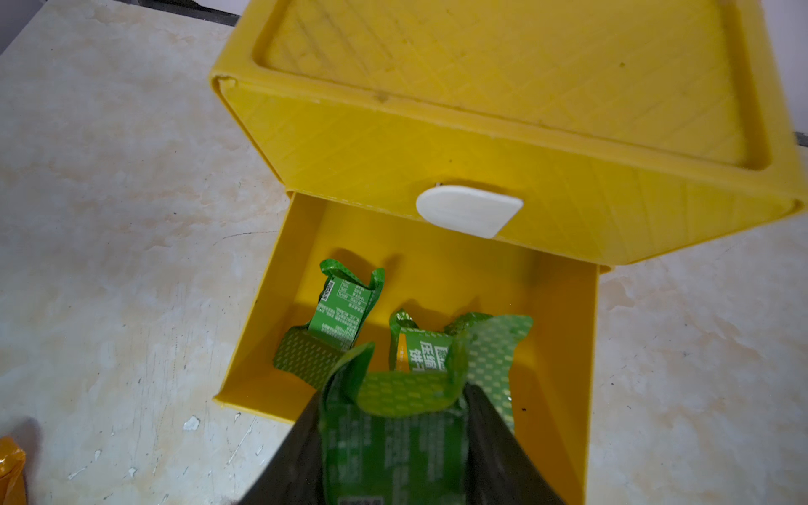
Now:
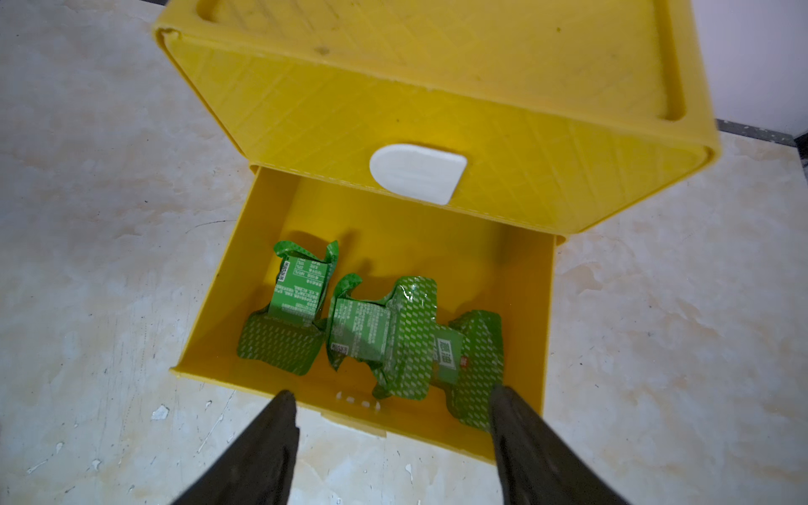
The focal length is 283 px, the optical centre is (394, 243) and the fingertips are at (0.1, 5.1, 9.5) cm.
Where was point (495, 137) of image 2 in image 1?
[553, 179]
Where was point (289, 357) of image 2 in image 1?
[322, 376]
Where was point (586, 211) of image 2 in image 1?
[640, 246]
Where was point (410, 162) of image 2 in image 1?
[462, 202]
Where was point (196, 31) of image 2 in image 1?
[253, 79]
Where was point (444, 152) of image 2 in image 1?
[499, 194]
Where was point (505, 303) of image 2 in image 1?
[538, 322]
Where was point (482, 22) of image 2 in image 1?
[541, 58]
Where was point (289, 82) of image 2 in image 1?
[342, 125]
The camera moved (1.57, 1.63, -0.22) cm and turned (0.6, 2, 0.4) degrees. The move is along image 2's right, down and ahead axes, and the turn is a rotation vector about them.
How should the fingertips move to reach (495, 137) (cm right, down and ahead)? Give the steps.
Match in image 1: (553, 179)
Lens distortion: small
Corrected for the turn = (553, 179) rotated by (-0.6, -2, -0.4) degrees = (539, 182)
Disparity in y = 182 - 137 = 45 px
Pixels from centre = 182 - 243 = -61 px
Depth = (focal length * move down - pixels from centre * move ahead) / disparity = (283 * 1.63 - (-61) * (-0.22)) / 45 = (461.29 - 13.42) / 45 = 447.87 / 45 = 10.0 cm
Right of the camera: about 3.6 cm
Down from the camera: about -3.5 cm
From the fingertips = (right, down, depth) - fingertips = (3.6, -3.5, 10.0) - (0.1, 5.1, 9.5) = (3.5, -8.6, 0.5) cm
Between the fingers? no
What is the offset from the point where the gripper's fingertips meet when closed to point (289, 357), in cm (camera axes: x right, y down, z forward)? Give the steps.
Match in image 1: (322, 376)
Lens distortion: small, but non-square pixels can throw off triangulation
Depth by eye: about 18.5 cm
Right of the camera: about -6.8 cm
Down from the camera: about 7.0 cm
From the fingertips = (right, down, depth) - fingertips = (-6.8, 7.0, 18.5) - (0.1, 5.1, 9.5) = (-6.9, 1.9, 9.0) cm
Between the fingers? no
